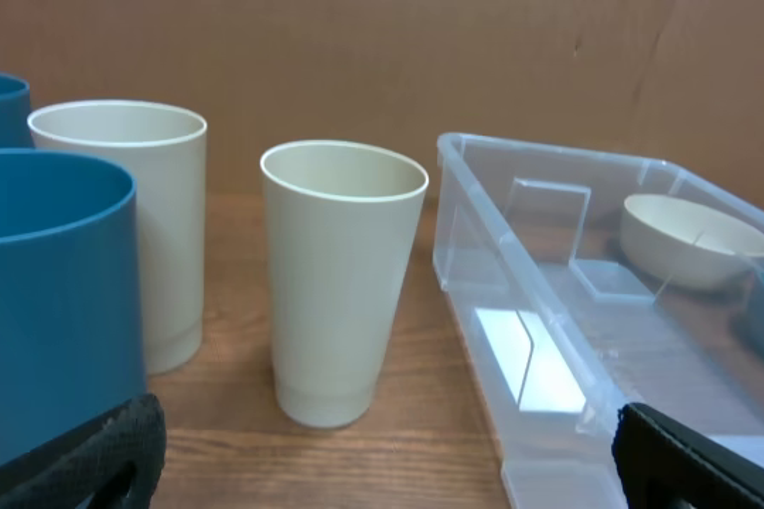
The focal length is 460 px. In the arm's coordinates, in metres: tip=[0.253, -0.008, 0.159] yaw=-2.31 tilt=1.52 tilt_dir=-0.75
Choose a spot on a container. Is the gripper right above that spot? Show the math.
Container: pixel (664, 352)
Going straight down, the gripper lands: below the picture
Error right in the picture ≈ 0.280 m
Error up in the picture ≈ 0.260 m
Picture right, in the arm's axes = (cos(yaw), sin(yaw)) = (cos(-2.31), sin(-2.31)) = (-0.674, -0.739)
Picture up, in the arm's axes = (-sin(yaw), cos(yaw)) = (0.739, -0.674)
Move = error right × picture right + error up × picture up = 0.280 × (-0.674, -0.739) + 0.260 × (0.739, -0.674) = (0.003, -0.382) m
New position = tip + move = (0.253, -0.008) + (0.003, -0.382) = (0.256, -0.390) m
Length of the move = √(0.003² + (-0.382)²) = 0.382 m
Lined up (within 0.02 m)? 0.382 ≥ 0.02, so no
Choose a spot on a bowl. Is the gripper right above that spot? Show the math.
Bowl: pixel (689, 245)
Going straight down, the gripper lands: below the picture
Error right in the picture ≈ 0.299 m
Error up in the picture ≈ 0.322 m
Picture right, in the arm's axes = (cos(yaw), sin(yaw)) = (cos(-2.31), sin(-2.31)) = (-0.674, -0.739)
Picture up, in the arm's axes = (-sin(yaw), cos(yaw)) = (0.739, -0.674)
Move = error right × picture right + error up × picture up = 0.299 × (-0.674, -0.739) + 0.322 × (0.739, -0.674) = (0.036, -0.438) m
New position = tip + move = (0.253, -0.008) + (0.036, -0.438) = (0.289, -0.446) m
Length of the move = √(0.036² + (-0.438)²) = 0.439 m
Lined up (within 0.02 m)? 0.439 ≥ 0.02, so no
